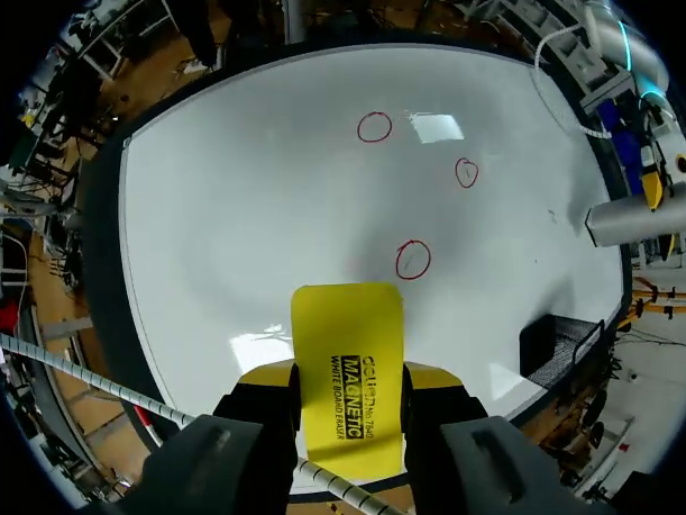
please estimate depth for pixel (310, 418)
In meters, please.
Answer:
0.085 meters
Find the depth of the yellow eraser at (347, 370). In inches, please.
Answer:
3.4 inches
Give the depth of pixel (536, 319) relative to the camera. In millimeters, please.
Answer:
228 millimeters
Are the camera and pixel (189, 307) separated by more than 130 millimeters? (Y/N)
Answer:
Y
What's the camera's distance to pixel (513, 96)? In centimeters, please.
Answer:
25.1 centimeters
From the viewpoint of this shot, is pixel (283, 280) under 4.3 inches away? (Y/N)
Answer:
N
